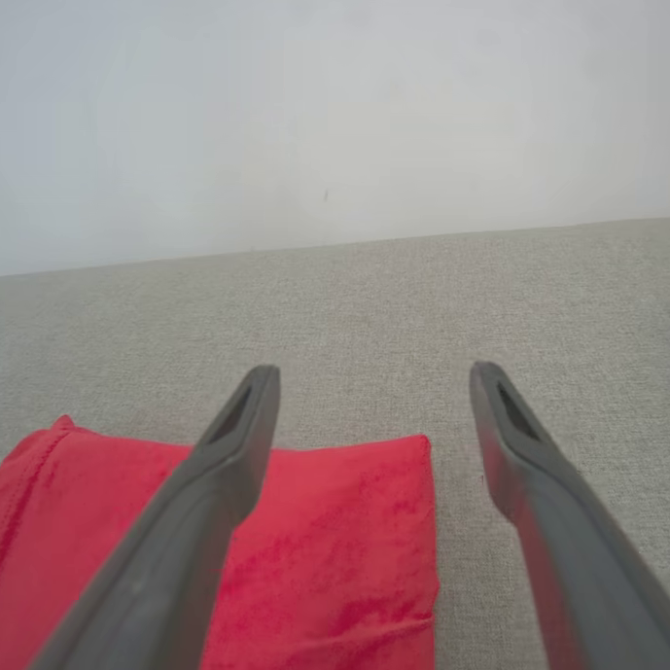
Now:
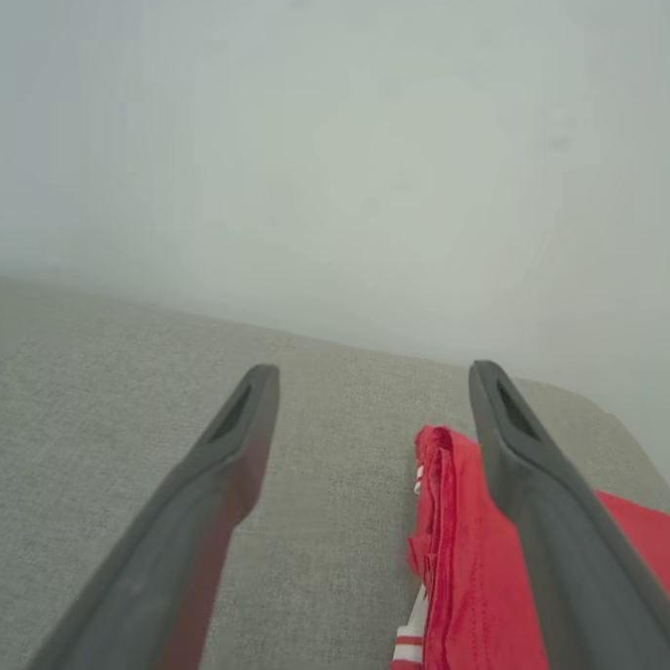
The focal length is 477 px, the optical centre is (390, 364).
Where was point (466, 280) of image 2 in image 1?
[604, 139]
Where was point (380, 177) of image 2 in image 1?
[498, 62]
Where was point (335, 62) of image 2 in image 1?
out of view
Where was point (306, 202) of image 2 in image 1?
[434, 112]
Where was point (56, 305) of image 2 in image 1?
[269, 256]
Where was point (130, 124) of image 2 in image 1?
[270, 95]
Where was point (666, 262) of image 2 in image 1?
out of view
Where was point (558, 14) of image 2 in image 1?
out of view
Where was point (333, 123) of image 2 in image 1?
[443, 25]
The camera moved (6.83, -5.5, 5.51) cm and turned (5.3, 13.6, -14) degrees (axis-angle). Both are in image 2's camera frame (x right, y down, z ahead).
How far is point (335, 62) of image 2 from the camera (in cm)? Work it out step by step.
Match in image 1: out of view, so can't triangulate
Estimated depth ≈ 43.2 cm
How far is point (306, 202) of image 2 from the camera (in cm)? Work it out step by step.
Match in image 1: (434, 112)
Lens distortion: small
With the camera's turn undone = (434, 112) rotated by (-5.3, -13.6, 14) degrees = (374, 171)
Disparity in x = 374 − 306 = 68 px
Pixels from centre = 374 − 390 = -16 px
Depth = (focal length × move right − pixels from centre × move ahead) / disparity = (477 × 6.83 − (-16) × 5.51) / 68 = (3257.91 − (-88.16)) / 68 = 3346.07 / 68 = 49.2 cm
